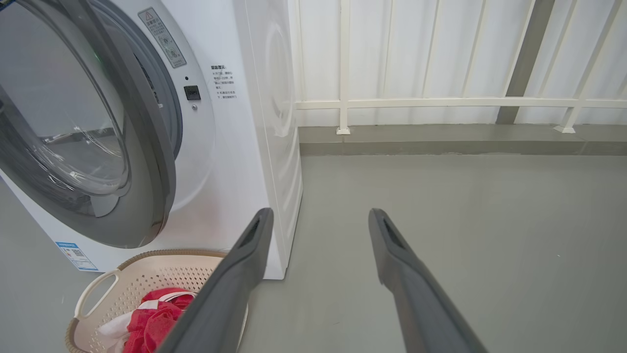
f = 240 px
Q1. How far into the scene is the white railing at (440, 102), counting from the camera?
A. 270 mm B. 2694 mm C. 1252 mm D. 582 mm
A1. C

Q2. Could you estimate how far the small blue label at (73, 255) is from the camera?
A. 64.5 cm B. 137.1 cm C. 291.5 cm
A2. A

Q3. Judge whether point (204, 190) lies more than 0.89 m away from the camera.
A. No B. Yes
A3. A

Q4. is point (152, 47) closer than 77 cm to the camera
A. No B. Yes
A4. B

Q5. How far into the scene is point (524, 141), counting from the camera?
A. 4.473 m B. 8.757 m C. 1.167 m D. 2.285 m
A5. C

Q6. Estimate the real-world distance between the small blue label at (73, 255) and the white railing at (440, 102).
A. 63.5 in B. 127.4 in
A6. A

